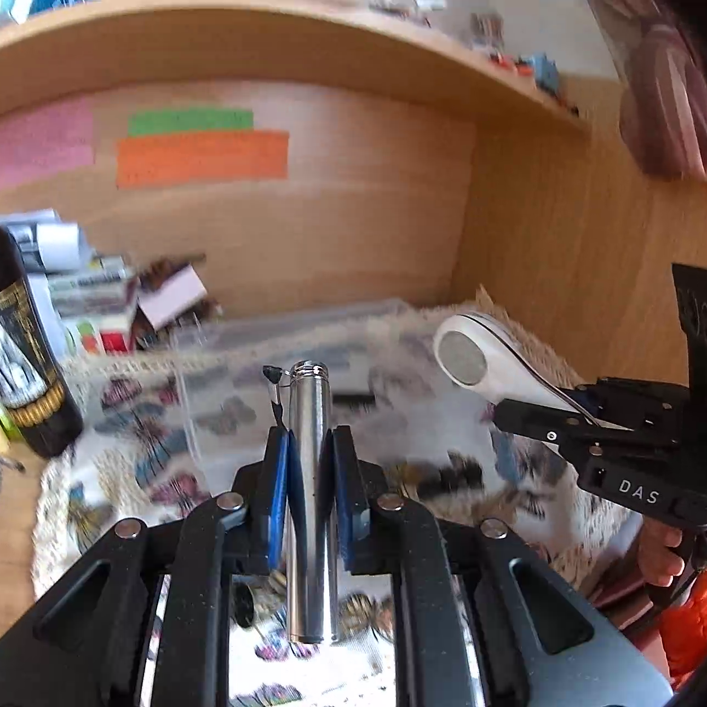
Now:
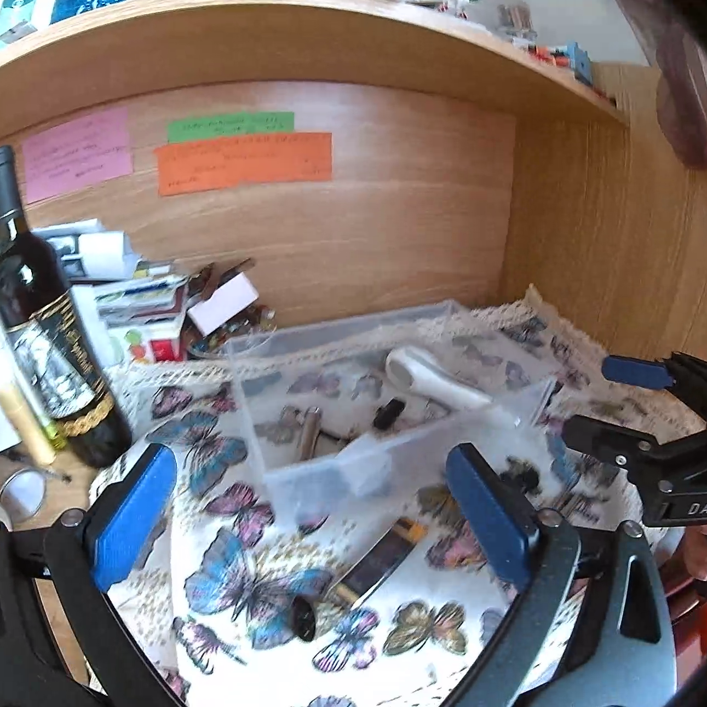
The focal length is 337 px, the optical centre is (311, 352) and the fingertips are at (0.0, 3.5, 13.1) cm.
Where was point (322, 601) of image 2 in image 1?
[260, 587]
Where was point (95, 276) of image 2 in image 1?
[50, 267]
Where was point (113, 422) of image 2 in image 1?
[64, 412]
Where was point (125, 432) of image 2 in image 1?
[76, 423]
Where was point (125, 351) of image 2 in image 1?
[77, 342]
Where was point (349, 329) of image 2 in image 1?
[294, 325]
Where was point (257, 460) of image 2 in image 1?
[196, 451]
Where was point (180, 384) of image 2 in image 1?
[129, 376]
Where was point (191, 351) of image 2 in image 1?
[140, 343]
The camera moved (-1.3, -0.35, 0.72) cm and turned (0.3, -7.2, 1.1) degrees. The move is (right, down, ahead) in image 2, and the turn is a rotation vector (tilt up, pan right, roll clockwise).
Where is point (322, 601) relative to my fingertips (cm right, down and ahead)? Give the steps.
Match in image 1: (260, 587)
Lens distortion: too large to triangulate
Depth ≈ 16.9 cm
Right of the camera ≈ 0.6 cm
Down from the camera ≈ 15.6 cm
From the fingertips = (right, down, depth) − fingertips = (0.6, 15.6, 16.9) − (0.0, 3.5, 13.1) = (0.6, 12.1, 3.8) cm
Between the fingers? no
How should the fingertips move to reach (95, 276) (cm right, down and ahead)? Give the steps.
Match in image 1: (50, 267)
Lens distortion: too large to triangulate
Depth ≈ 25.6 cm
Right of the camera ≈ -19.7 cm
Down from the camera ≈ -6.9 cm
From the fingertips = (right, down, depth) − fingertips = (-19.7, -6.9, 25.6) − (0.0, 3.5, 13.1) = (-19.7, -10.4, 12.5) cm
Between the fingers? no
